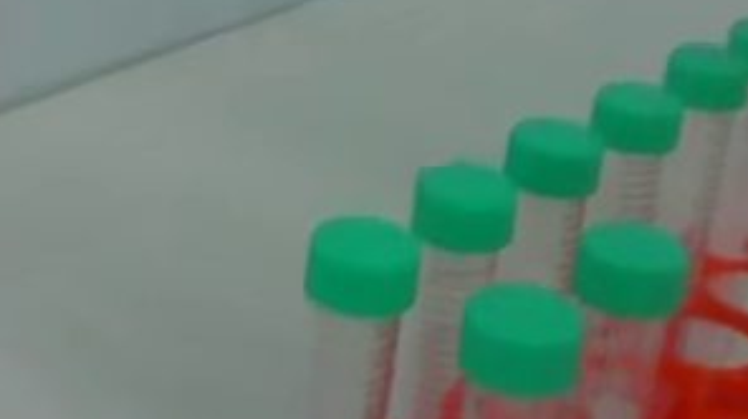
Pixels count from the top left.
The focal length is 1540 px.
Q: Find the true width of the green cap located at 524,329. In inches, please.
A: Side to side, the width of the green cap located at 524,329 is about 0.8 inches.
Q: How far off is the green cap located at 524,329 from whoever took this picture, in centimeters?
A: Along the camera's viewing axis, the green cap located at 524,329 is 25.7 centimeters out.
